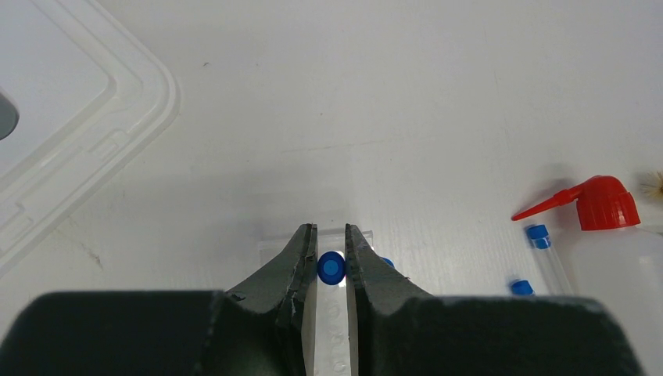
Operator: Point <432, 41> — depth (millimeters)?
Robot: approximately 288 mm
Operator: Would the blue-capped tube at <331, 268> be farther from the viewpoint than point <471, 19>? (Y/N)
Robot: N
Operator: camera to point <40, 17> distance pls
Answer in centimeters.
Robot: approximately 24.7 cm
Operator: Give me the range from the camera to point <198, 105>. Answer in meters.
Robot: approximately 0.261 m
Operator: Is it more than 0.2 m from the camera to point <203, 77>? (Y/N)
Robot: Y
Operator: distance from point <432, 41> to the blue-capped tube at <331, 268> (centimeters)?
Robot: approximately 23.3 cm
